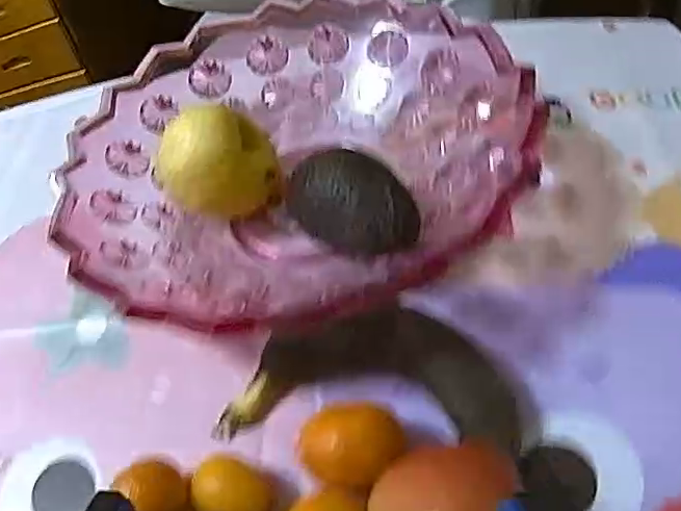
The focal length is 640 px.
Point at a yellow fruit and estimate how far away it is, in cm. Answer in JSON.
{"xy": [215, 159], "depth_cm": 33.6}
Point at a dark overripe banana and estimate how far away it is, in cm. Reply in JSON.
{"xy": [418, 347], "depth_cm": 29.0}
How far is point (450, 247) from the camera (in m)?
0.263
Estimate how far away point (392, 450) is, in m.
0.260
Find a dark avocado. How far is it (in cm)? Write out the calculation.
Pixel: (352, 213)
Edge pixels: (327, 248), (383, 164)
Apparent span = sqrt((383 - 327)^2 + (248 - 164)^2) = 101 px
Actual span: about 5.2 cm
Depth = focal length * actual span / apparent span = 640 * 5.2 / 101 = 33.0 cm
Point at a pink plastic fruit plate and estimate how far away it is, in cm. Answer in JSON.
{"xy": [449, 107], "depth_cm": 36.3}
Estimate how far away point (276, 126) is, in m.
0.420
